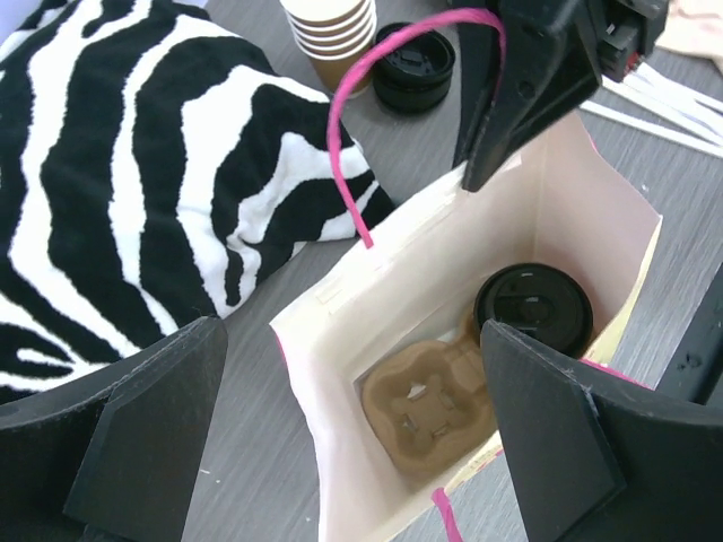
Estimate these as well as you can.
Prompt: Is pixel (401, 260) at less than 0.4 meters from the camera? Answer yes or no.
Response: Yes

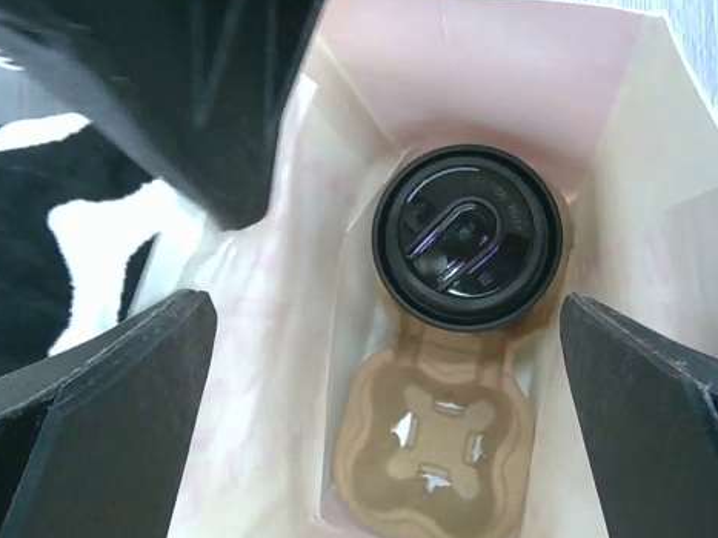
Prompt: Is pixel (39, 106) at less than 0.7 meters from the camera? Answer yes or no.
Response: Yes

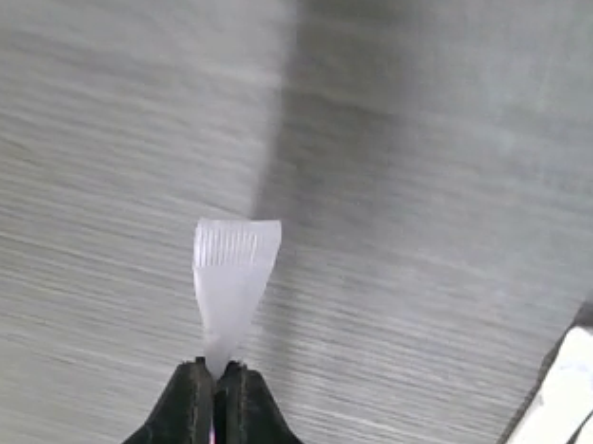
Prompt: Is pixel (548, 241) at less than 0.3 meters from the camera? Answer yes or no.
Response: Yes

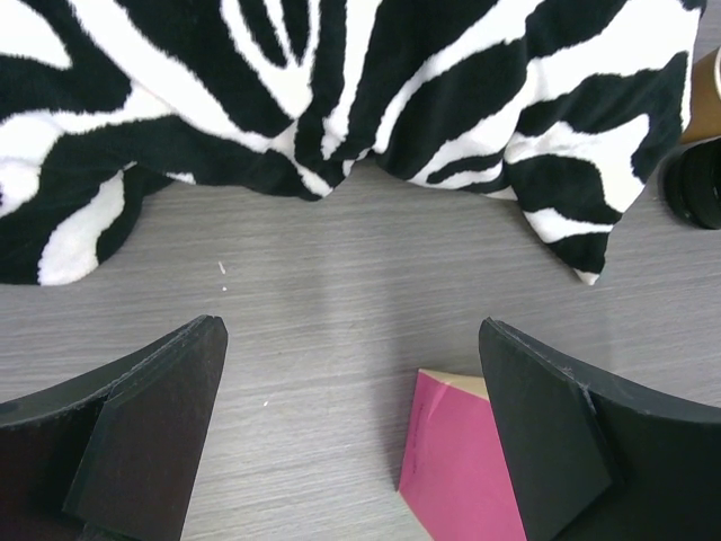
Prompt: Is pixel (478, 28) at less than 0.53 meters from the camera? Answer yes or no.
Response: Yes

